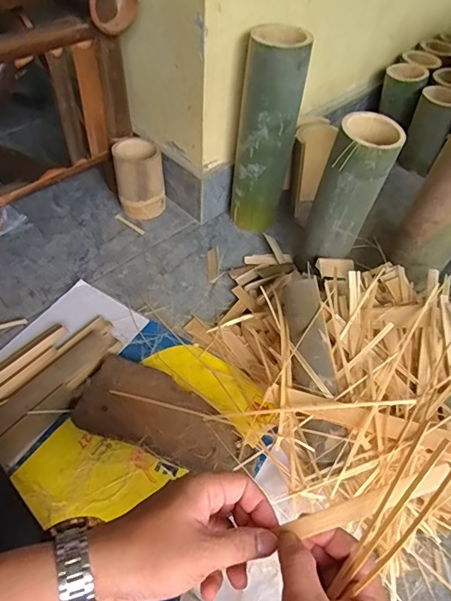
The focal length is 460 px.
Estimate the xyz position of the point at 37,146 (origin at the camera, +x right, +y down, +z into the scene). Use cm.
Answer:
(-45.3, -37.3, 109.9)

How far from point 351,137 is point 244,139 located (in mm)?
213

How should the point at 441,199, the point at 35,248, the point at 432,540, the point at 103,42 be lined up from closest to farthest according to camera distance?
the point at 432,540 < the point at 441,199 < the point at 103,42 < the point at 35,248

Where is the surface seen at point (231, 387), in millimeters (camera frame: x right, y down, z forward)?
(8, 123, 644)

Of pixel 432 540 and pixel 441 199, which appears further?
pixel 441 199

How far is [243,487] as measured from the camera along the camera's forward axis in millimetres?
359

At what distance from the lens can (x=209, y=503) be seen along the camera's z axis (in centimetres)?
34.1

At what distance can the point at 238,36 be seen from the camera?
67.7cm

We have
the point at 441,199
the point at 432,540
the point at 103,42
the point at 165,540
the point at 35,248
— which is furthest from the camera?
the point at 35,248

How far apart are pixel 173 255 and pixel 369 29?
61.1cm

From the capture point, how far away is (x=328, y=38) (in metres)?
0.843

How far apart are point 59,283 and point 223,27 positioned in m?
0.466

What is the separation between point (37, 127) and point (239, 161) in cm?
58.5

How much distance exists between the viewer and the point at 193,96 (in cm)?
72.0

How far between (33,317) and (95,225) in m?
0.228

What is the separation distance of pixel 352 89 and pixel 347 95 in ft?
0.054

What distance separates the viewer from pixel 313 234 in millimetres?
719

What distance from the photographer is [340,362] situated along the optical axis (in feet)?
2.027

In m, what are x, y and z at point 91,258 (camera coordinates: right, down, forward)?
(-0.234, -0.074, 0.799)

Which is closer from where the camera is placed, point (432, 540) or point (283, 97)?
point (432, 540)

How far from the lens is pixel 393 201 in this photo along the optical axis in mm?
1026

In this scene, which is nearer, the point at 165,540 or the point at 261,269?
the point at 165,540

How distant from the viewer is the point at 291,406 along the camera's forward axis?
579mm
